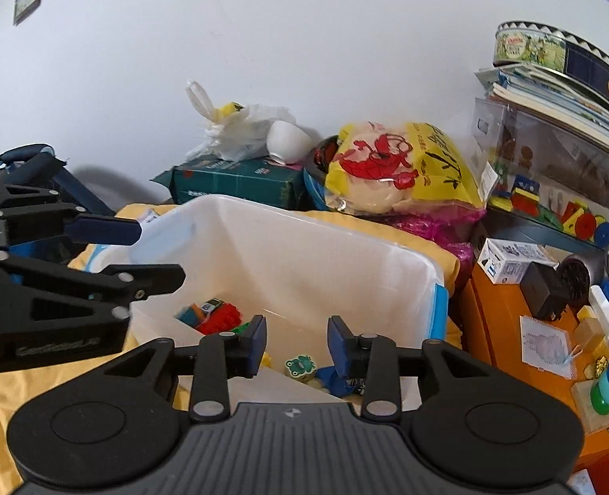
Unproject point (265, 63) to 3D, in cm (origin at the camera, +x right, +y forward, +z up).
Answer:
(-8.3, 55.3, 40.2)

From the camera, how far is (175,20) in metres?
0.511

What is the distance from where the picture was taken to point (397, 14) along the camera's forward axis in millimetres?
430

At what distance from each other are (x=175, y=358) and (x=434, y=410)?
74 mm

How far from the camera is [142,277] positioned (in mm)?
132

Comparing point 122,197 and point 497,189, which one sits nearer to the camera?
point 497,189

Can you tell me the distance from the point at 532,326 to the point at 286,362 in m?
0.262

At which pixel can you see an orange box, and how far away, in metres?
[510,319], 0.245 metres

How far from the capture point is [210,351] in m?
0.082

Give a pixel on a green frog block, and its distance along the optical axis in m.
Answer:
[299,366], 0.275 m

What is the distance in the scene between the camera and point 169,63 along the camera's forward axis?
0.581m

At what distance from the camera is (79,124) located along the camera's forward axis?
71.8 centimetres

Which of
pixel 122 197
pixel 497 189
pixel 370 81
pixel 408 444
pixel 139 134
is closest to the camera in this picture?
pixel 408 444

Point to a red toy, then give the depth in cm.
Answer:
(219,319), 31.0 cm

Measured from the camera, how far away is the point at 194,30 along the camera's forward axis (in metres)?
0.525

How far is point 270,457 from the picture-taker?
4.2cm

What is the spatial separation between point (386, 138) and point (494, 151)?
168mm

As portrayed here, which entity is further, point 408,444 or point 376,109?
point 376,109

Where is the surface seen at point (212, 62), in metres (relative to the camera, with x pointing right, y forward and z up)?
(-0.213, 0.570, 0.435)

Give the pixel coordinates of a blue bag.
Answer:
(27, 173)

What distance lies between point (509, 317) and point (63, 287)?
352 millimetres
